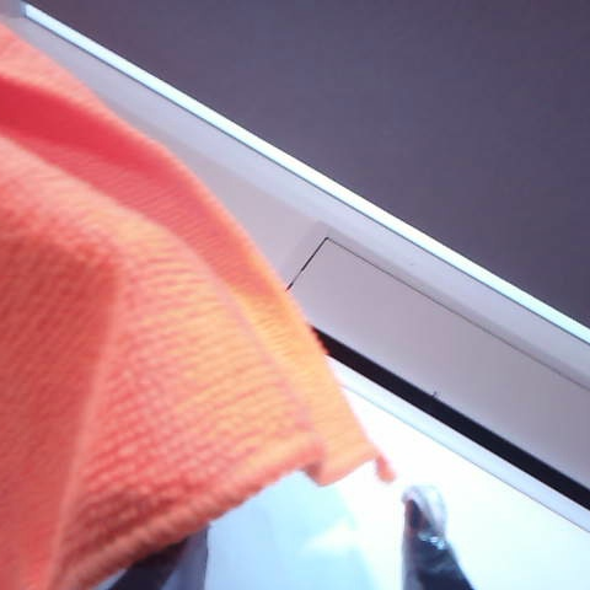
fingertips to the cloth @ (148,377) along approach axis	0.6 cm
hand-cam up/down offset from the gripper axis to the cloth @ (148,377)	up by 2.3 cm
sideways alignment to the cloth @ (148,377)	left by 2.5 cm
